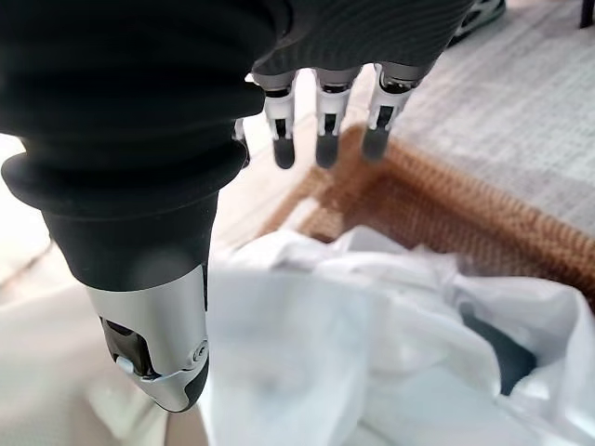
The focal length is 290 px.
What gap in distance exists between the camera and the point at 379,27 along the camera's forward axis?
0.08 m

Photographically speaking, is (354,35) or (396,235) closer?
(354,35)

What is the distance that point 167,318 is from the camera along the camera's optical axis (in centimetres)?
6.7

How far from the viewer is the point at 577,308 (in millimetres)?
194

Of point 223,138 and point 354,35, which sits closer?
point 223,138

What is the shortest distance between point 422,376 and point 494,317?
3.94 inches

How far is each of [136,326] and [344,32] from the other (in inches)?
3.63

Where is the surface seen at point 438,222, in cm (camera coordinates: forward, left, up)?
(32.8, -17.1, 1.7)

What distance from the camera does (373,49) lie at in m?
0.09

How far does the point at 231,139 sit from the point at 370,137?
12.9cm

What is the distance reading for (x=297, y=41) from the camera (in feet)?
0.27

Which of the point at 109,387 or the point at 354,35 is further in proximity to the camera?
the point at 109,387

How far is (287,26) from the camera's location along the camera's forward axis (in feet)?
0.21

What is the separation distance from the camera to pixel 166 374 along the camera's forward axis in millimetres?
76

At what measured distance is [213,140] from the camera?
57mm

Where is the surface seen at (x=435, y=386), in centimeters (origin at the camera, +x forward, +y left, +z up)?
(16.9, -8.7, -8.5)

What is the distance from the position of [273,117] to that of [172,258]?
11.6 cm
